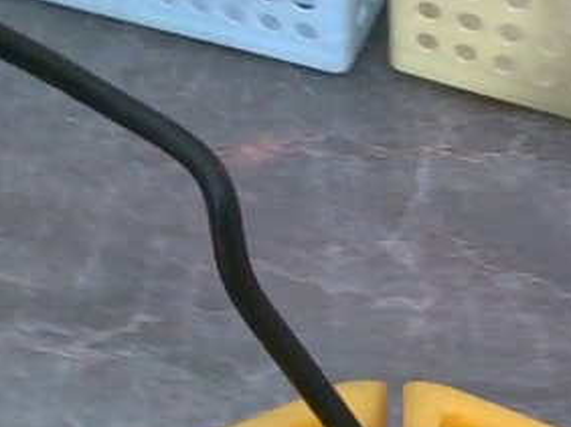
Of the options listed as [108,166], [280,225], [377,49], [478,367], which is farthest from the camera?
[377,49]

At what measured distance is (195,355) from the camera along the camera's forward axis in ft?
0.818

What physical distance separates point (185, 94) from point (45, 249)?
3.06 inches

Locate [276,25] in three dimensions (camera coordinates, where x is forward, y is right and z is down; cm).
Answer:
(29.3, -0.3, -7.0)

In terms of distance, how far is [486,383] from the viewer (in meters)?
0.233

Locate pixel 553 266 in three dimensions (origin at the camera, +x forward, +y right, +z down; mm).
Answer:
(253, 87, 17)

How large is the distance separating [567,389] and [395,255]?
67mm

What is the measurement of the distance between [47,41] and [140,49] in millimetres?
39

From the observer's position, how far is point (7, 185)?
29.2 cm

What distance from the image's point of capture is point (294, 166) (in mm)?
285

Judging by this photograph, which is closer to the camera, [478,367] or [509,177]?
[478,367]

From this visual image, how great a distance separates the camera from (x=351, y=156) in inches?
11.23

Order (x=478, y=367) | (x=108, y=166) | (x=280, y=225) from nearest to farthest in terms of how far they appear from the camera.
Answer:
1. (x=478, y=367)
2. (x=280, y=225)
3. (x=108, y=166)

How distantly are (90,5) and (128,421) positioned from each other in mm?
173

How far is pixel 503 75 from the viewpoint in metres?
0.274

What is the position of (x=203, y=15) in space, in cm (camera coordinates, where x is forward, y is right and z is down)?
(30.5, -3.1, -7.7)

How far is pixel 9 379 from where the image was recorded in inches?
9.89

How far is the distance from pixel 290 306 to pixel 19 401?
82 mm

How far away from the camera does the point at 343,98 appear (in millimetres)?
301

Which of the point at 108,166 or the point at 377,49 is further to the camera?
the point at 377,49

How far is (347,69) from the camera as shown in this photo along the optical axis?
0.302m

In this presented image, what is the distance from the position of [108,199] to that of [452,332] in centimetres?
12.6

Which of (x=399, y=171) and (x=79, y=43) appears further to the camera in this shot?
(x=79, y=43)
